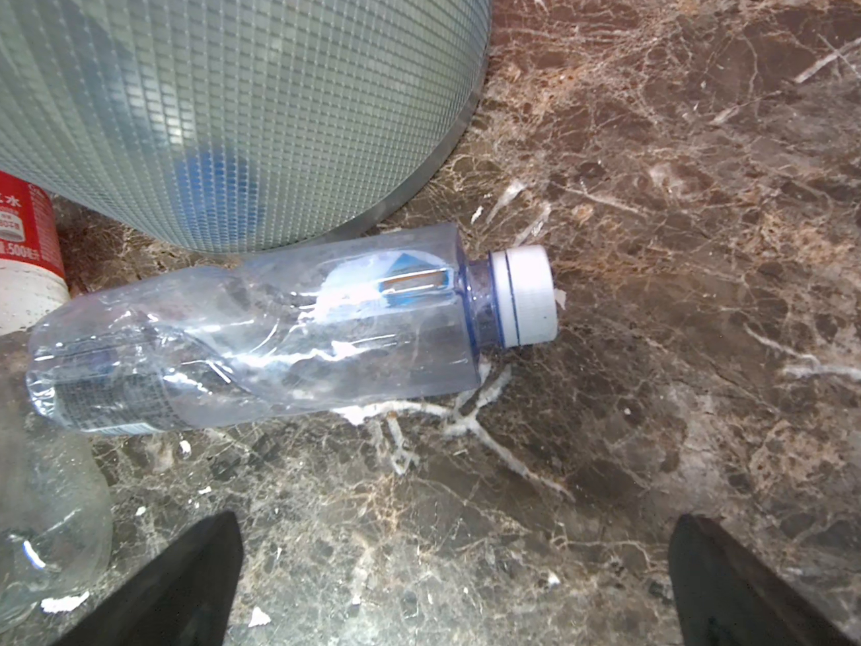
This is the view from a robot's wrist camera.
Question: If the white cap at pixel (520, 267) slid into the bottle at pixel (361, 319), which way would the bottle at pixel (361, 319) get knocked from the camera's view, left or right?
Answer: left

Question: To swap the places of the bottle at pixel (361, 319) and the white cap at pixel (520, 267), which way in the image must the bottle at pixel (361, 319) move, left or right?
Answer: right

